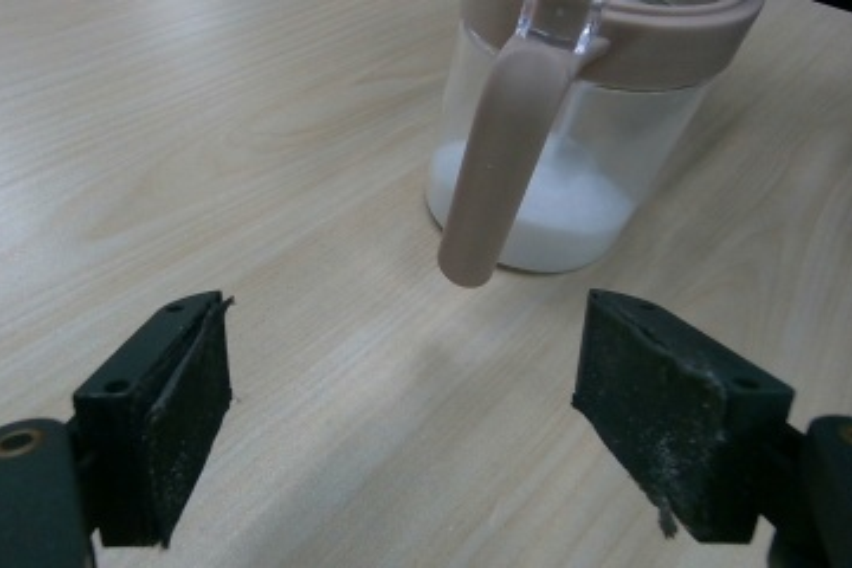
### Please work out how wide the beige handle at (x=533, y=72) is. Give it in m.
roughly 0.017m

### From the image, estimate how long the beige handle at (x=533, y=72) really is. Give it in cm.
roughly 6.8cm

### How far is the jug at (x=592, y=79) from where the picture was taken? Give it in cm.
roughly 12.9cm

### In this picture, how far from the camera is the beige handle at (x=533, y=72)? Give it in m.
roughly 0.114m

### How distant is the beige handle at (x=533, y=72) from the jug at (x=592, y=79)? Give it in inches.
roughly 1.0in

